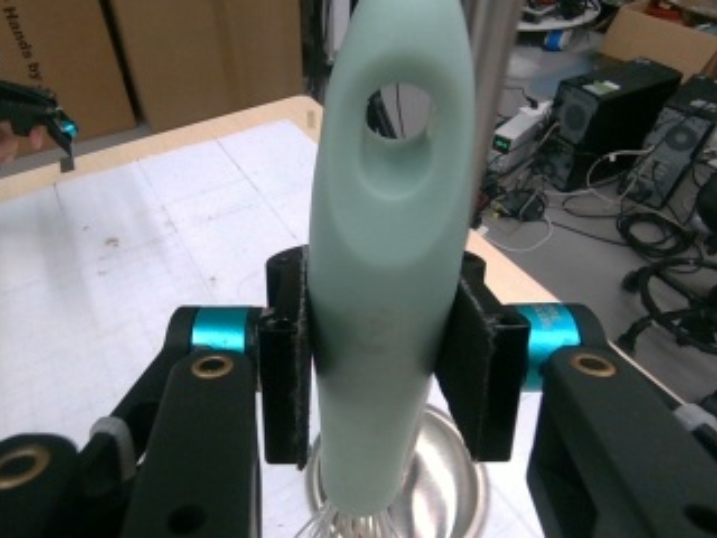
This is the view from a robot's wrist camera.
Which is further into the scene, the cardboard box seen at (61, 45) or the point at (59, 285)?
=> Farther: the cardboard box seen at (61, 45)
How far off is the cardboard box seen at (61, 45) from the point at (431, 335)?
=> Straight line: 221.1 centimetres.
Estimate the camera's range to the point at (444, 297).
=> About 8.4 centimetres from the camera.
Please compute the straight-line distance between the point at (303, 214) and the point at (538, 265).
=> That's roughly 110.3 centimetres.
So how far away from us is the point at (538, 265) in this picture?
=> 155.2 centimetres.
